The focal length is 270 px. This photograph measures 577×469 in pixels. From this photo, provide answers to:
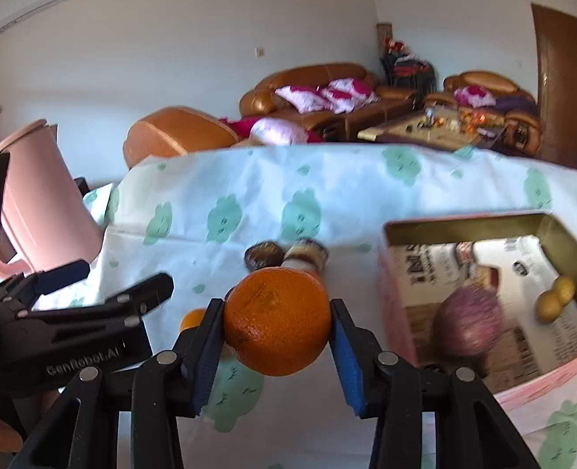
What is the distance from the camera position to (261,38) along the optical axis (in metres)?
2.303

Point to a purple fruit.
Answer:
[468, 325]

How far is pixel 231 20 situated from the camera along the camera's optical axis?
2.028 metres

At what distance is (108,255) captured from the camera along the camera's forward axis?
285 mm

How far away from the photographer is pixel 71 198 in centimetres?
28.1

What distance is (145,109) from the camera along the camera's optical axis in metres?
1.894

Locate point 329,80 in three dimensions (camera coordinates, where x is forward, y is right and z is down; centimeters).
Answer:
(266.8, 47.8, -172.6)

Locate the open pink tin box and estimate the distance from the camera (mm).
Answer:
(400, 307), 140 mm

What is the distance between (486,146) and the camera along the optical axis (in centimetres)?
124.2

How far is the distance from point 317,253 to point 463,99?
11.490 feet

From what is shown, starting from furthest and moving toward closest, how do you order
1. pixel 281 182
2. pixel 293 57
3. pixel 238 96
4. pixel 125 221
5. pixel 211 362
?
pixel 293 57, pixel 238 96, pixel 125 221, pixel 281 182, pixel 211 362

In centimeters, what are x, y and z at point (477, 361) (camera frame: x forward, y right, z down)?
(13.1, 12.5, 8.2)

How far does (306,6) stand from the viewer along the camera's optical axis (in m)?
2.439

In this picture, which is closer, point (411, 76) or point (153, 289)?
point (153, 289)

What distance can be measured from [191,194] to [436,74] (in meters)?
4.404

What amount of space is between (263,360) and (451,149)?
5.054 feet

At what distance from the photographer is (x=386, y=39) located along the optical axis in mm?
3150

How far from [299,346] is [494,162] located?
302 mm

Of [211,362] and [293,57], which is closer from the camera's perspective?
[211,362]
